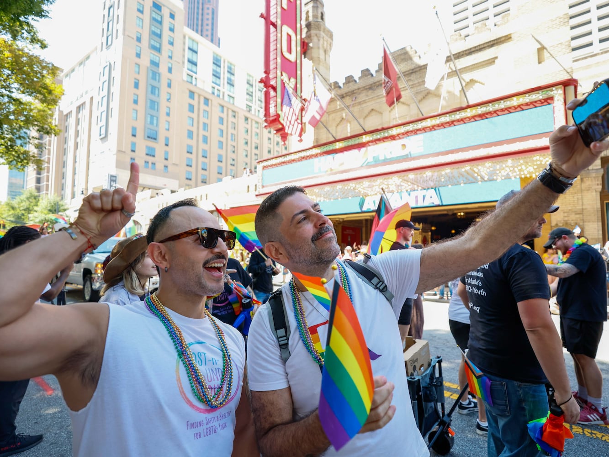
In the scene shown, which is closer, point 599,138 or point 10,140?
point 599,138

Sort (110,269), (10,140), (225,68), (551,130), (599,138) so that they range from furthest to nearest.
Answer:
1. (225,68)
2. (10,140)
3. (551,130)
4. (110,269)
5. (599,138)

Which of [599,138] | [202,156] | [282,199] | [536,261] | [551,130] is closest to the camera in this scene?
[599,138]

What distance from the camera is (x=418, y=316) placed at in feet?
16.9

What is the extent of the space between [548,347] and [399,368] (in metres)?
1.32

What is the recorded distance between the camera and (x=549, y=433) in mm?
1959

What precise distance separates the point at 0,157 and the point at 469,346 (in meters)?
16.5

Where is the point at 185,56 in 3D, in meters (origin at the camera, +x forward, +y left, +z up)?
(71.41, 25.31, 36.57)

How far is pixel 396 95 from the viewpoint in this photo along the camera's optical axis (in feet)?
43.3

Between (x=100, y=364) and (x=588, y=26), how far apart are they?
3366 inches

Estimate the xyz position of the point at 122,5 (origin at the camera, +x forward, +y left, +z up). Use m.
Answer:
(58.04, 31.25, 38.38)

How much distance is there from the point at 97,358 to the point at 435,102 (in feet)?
55.7

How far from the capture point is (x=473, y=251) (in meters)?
1.57

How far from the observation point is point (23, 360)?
1.05 m

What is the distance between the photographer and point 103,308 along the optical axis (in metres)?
1.40

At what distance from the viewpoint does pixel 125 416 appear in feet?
4.30

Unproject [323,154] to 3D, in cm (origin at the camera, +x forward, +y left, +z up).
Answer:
(1525, -88, 341)

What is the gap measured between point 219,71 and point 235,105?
8.78m

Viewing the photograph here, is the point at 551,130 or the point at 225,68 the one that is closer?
the point at 551,130

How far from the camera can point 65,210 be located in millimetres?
50679

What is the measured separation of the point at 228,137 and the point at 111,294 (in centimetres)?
7315

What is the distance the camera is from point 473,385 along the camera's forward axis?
104 inches
